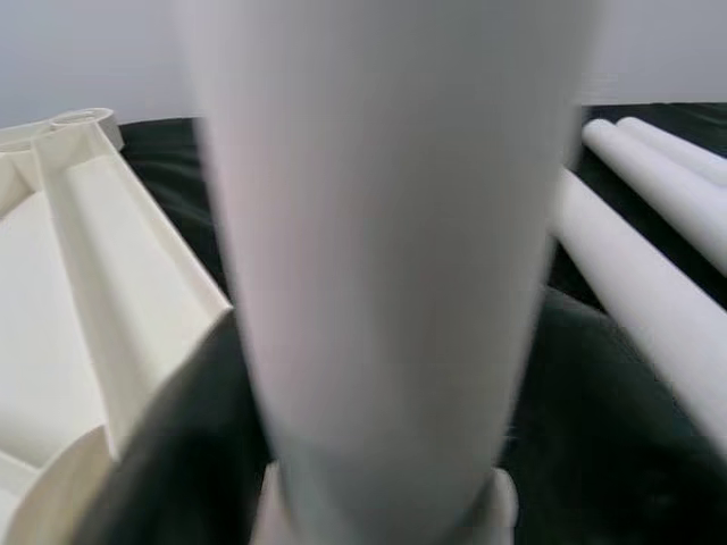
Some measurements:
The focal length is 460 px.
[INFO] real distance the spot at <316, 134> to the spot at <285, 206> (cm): 1
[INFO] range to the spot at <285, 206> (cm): 6
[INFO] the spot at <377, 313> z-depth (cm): 6
